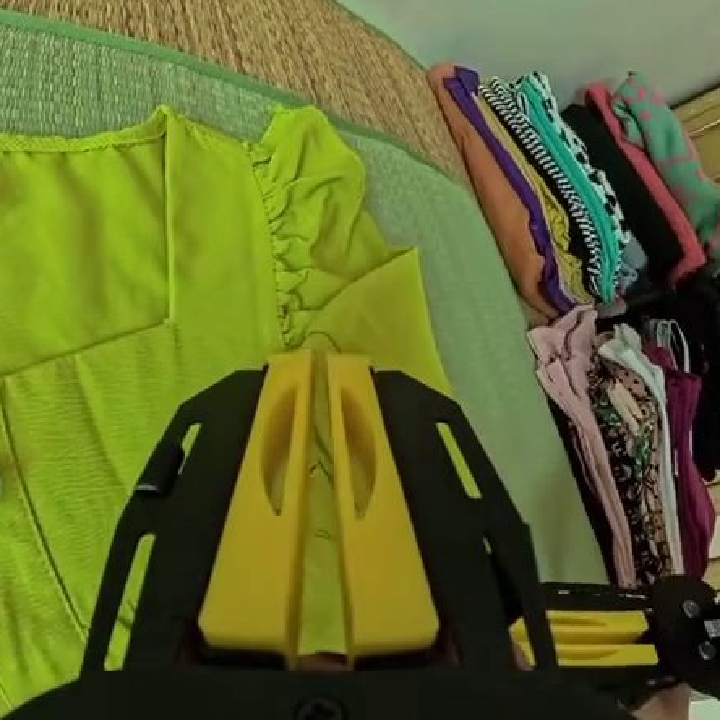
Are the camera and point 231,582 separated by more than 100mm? no
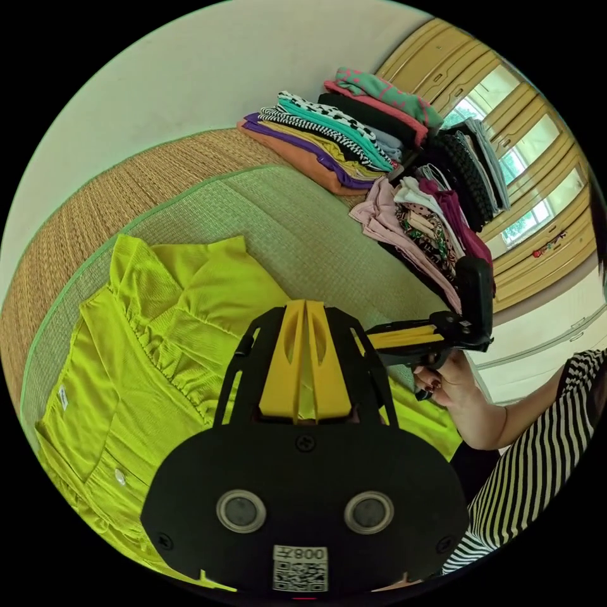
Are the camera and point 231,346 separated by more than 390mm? no
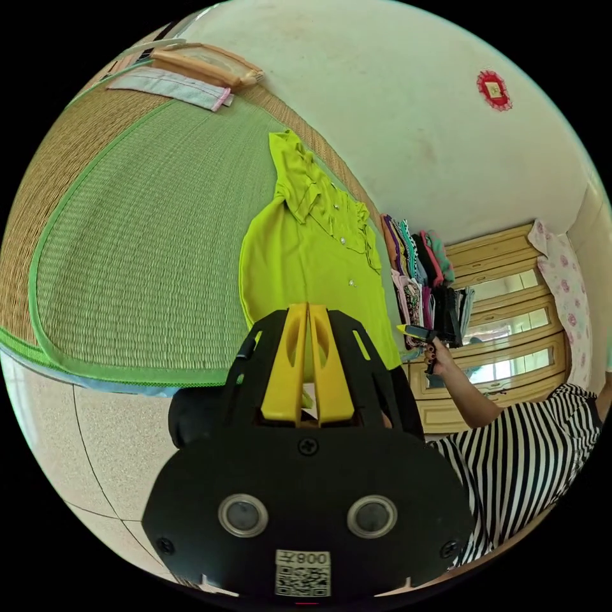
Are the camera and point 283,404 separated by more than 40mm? yes
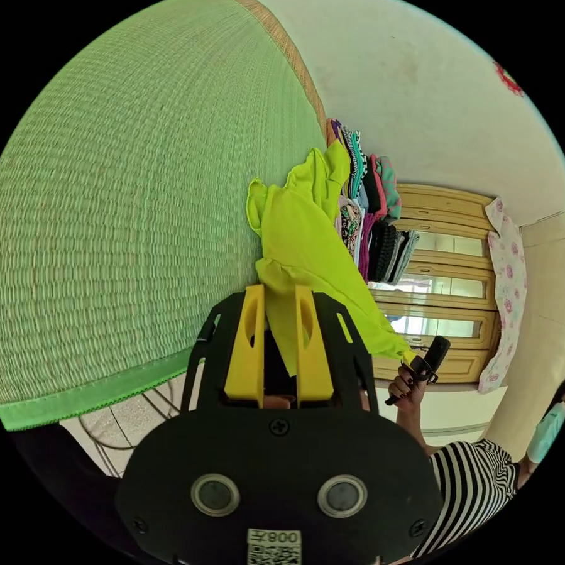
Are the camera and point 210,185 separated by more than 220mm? no
